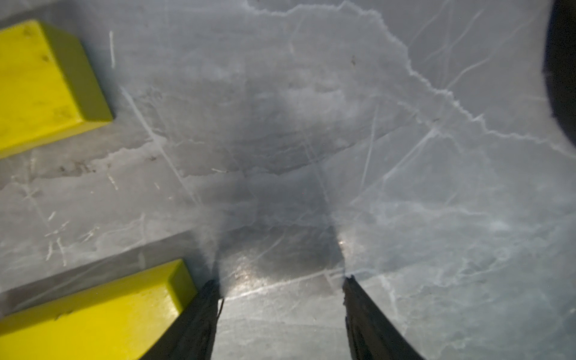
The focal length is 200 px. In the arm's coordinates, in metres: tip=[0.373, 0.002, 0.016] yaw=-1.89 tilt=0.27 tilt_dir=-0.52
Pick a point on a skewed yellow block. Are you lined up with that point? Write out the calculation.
Skewed yellow block: at (52, 103)
Going straight down, the gripper lands at: (282, 283)
Gap right in the image ≈ -0.074 m
Gap up in the image ≈ 0.077 m
Image right, in the arm's axes = (cos(yaw), sin(yaw)) = (cos(-1.89), sin(-1.89)) = (-0.314, -0.949)
Image up, in the arm's axes = (-sin(yaw), cos(yaw)) = (0.949, -0.314)
Move = gap right · image right + gap up · image up = -0.074 · (-0.314, -0.949) + 0.077 · (0.949, -0.314) = (0.096, 0.046) m
Goal = tip + move = (0.373, 0.002) + (0.096, 0.046) = (0.469, 0.048) m
Distance to move = √(0.096² + 0.046²) = 0.106 m
Lined up (within 0.02 m)? 0.106 ≥ 0.02, so no
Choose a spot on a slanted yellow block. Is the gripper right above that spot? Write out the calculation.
Slanted yellow block: at (109, 321)
Going straight down, the gripper lands at: (282, 283)
Gap right in the image ≈ -0.071 m
Gap up in the image ≈ -0.002 m
Image right, in the arm's axes = (cos(yaw), sin(yaw)) = (cos(-1.89), sin(-1.89)) = (-0.314, -0.949)
Image up, in the arm's axes = (-sin(yaw), cos(yaw)) = (0.949, -0.314)
Move = gap right · image right + gap up · image up = -0.071 · (-0.314, -0.949) + (-0.002) · (0.949, -0.314) = (0.020, 0.068) m
Goal = tip + move = (0.373, 0.002) + (0.020, 0.068) = (0.393, 0.070) m
Distance to move = √(0.020² + 0.068²) = 0.071 m
Lined up (within 0.02 m)? 0.071 ≥ 0.02, so no
